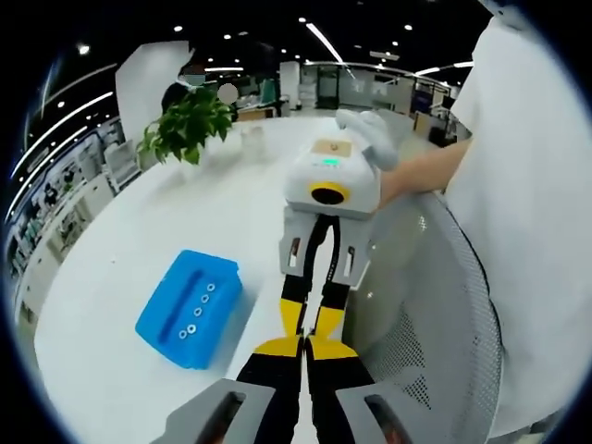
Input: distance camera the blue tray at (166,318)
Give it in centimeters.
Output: Around 24.1 cm
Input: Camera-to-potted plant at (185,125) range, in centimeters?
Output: Around 43.8 cm
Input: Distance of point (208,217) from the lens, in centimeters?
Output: Around 44.1 cm
